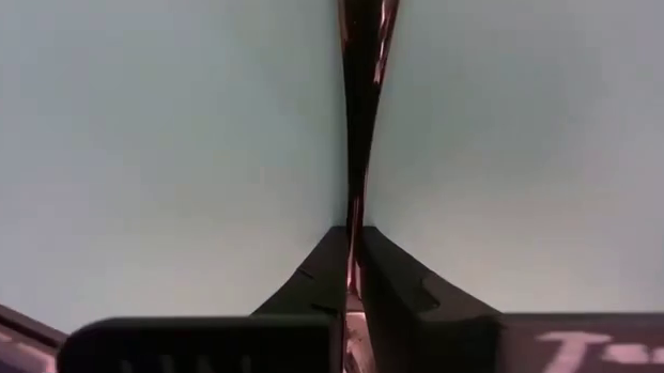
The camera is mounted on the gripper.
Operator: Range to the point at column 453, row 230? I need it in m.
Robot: 0.087
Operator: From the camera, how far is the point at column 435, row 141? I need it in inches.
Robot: 3.0
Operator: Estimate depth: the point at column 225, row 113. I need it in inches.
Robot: 2.9
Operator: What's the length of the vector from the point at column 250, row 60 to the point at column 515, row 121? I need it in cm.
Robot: 5.6
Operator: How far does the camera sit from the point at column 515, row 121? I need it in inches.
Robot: 2.9
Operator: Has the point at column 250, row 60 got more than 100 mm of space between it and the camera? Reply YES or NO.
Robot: NO
